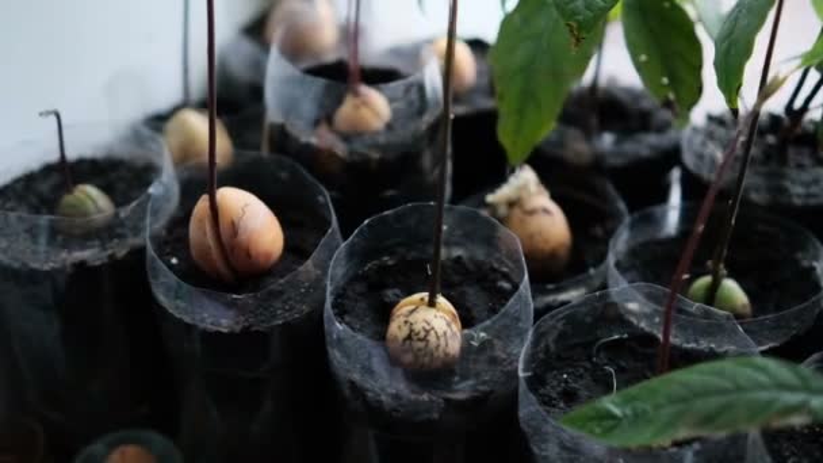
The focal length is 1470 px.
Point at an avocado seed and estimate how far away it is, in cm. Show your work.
Position in the image: (534, 222)
Endpoints: (510, 178), (559, 271)
Size in pixels = √((559 - 510)² + (271 - 178)²) = 105 px
Actual size ≈ 5.7 cm
Distance = focal length × actual size / size in pixels = 1470 × 5.7 / 105 = 79.8 cm
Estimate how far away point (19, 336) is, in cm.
78.2
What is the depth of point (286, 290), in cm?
71.1
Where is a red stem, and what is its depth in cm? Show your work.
Position in the image: (693, 247)
Endpoints: (658, 371), (750, 114)
Size in pixels = √((750 - 658)² + (371 - 114)²) = 273 px
Actual size ≈ 11.4 cm
Distance = focal length × actual size / size in pixels = 1470 × 11.4 / 273 = 61.4 cm
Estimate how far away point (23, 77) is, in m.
0.809
